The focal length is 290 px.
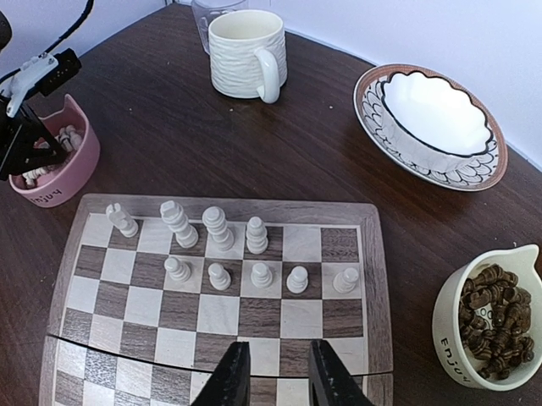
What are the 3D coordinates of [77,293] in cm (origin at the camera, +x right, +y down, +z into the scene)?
(-17.1, 8.0, 19.9)

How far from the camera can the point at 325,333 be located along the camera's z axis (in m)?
0.191

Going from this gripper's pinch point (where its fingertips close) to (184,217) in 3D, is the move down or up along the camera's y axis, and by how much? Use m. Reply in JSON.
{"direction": "up", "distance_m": 0.043}

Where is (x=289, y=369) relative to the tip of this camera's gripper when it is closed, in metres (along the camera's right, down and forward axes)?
(0.008, 0.064, 0.086)

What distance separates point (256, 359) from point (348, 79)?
14.24 inches

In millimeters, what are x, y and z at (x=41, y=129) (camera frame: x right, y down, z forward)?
(-242, -74, 224)

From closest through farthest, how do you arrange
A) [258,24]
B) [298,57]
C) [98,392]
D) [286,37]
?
[98,392] → [258,24] → [298,57] → [286,37]

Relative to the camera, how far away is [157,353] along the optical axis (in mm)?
180

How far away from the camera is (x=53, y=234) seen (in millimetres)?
252

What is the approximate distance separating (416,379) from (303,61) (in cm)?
42.1

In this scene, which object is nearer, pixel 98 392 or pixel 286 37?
pixel 98 392

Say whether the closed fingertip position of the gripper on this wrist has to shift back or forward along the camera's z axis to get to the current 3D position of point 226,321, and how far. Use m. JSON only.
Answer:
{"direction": "forward", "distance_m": 0.103}

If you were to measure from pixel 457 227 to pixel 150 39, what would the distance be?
57.2 centimetres

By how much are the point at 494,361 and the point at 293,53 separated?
46.7 centimetres

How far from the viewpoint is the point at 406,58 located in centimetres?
37.5

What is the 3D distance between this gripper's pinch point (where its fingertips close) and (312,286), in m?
0.121

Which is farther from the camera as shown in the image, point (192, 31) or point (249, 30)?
point (192, 31)

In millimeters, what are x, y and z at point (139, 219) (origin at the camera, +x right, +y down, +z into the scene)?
(-121, 17, 236)

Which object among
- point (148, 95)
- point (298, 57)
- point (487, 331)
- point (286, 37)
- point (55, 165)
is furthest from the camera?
point (286, 37)

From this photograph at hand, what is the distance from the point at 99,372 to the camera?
0.168 m

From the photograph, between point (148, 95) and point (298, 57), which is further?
point (298, 57)

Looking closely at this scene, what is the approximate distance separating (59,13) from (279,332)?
678mm

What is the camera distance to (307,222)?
0.236 metres

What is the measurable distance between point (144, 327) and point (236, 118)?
24.6 centimetres

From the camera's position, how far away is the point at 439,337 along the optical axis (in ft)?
0.639

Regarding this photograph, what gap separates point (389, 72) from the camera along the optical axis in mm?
336

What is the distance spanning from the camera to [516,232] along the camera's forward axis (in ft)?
0.842
